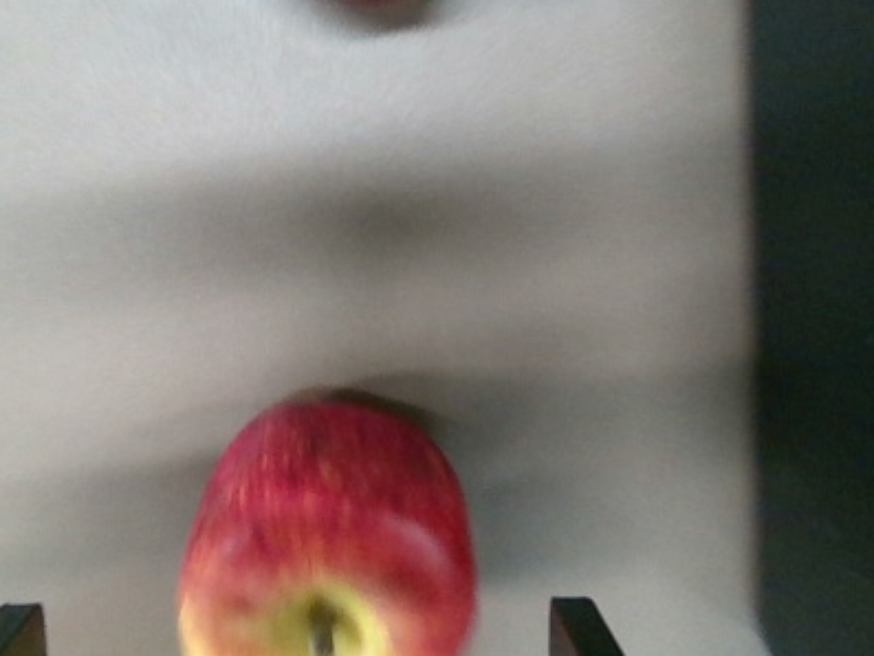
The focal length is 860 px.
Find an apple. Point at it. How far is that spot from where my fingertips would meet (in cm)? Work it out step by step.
Where the fingertips would meet: pixel (303, 620), depth ≈ 16.4 cm
Apple: pixel (331, 571), depth ≈ 17.1 cm
Ahead = object depth - fingertip depth = 17.1 - 16.4 = 0.7 cm
Right of the fingertips ≈ 0.5 cm
Down from the fingertips ≈ -0.7 cm
Total distance = √(ahead² + right² + down²) = √(0.7² + 0.5² + (-0.7)²) = 1.1 cm
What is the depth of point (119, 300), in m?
0.22
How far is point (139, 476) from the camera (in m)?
0.23
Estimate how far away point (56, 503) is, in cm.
23.5
